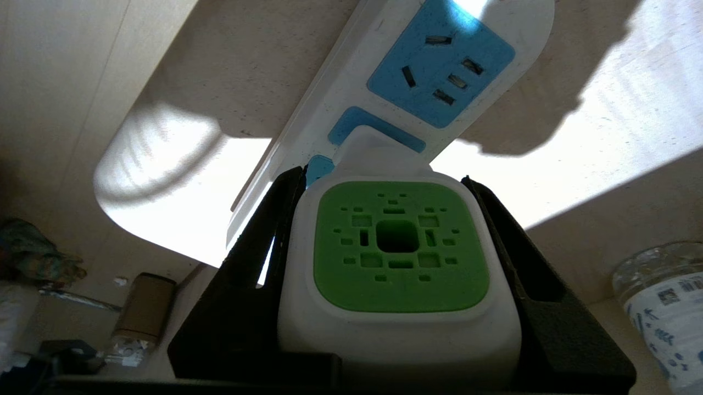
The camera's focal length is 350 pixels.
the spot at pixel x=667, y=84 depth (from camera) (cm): 15.4
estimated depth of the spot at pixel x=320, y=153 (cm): 15.1
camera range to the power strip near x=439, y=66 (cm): 12.4
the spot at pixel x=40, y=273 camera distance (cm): 148.1
